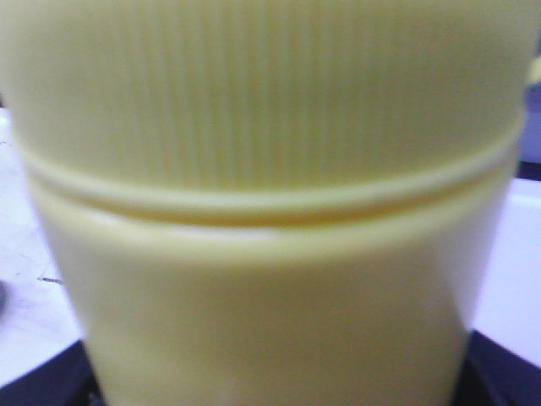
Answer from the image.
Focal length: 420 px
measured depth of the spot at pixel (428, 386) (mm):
64
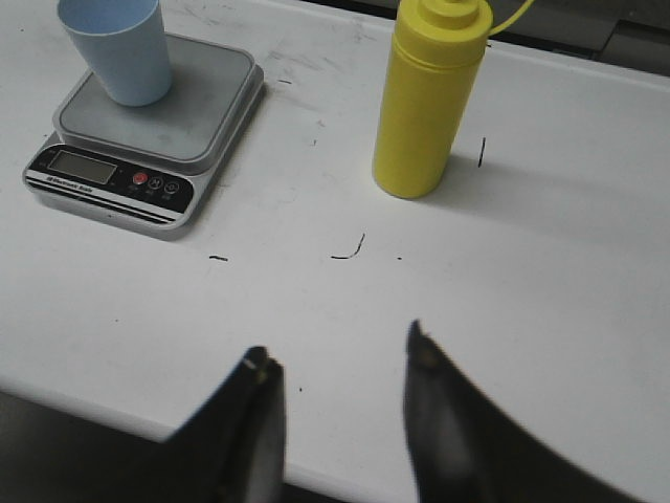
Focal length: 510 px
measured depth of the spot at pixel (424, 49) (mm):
322
